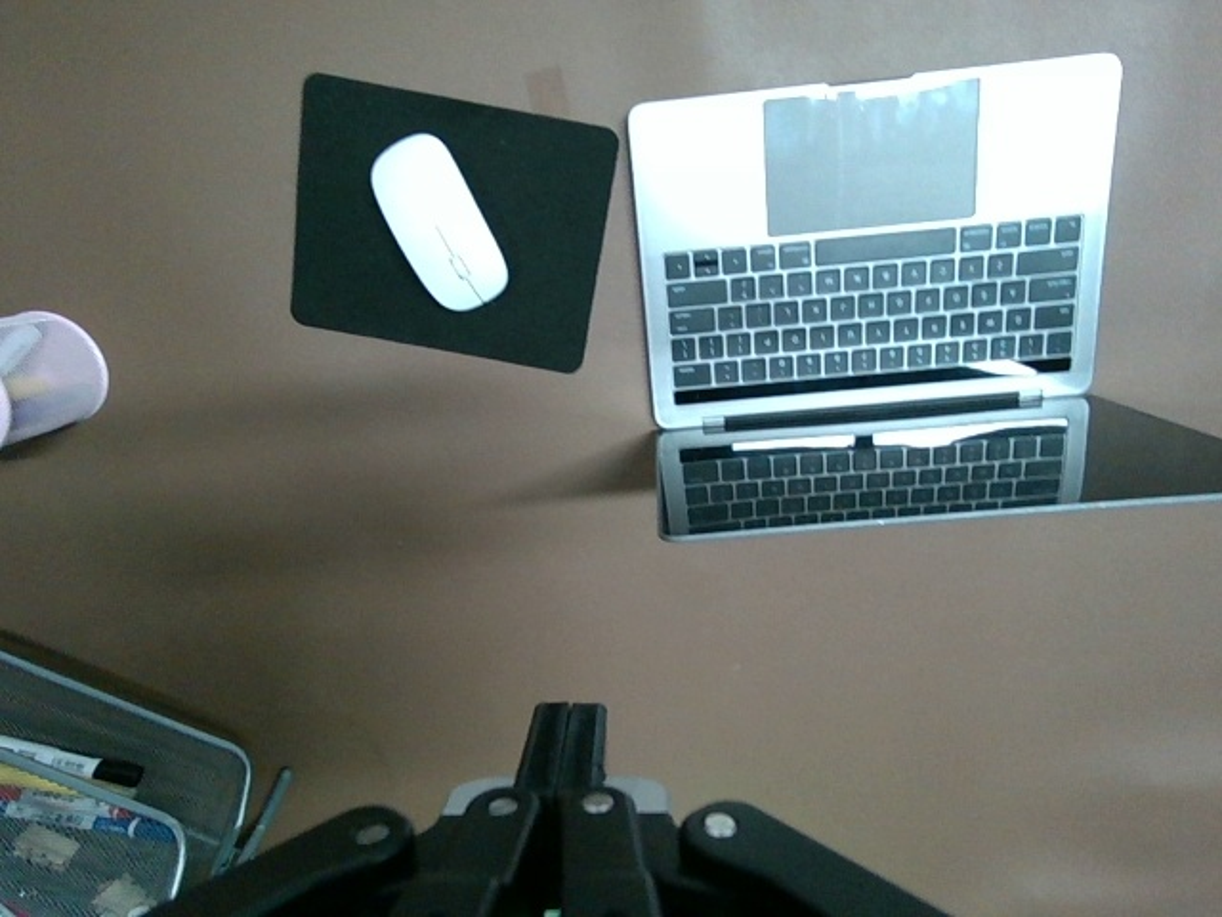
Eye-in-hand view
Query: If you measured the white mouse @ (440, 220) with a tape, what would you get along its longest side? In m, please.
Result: Probably 0.112 m.
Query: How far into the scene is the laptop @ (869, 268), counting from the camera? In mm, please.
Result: Roughly 485 mm from the viewpoint.
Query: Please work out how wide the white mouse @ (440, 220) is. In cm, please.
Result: Close to 5.7 cm.
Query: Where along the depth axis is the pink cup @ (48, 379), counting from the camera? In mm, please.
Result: 484 mm.
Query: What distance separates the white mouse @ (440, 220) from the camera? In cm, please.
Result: Estimated at 46.9 cm.
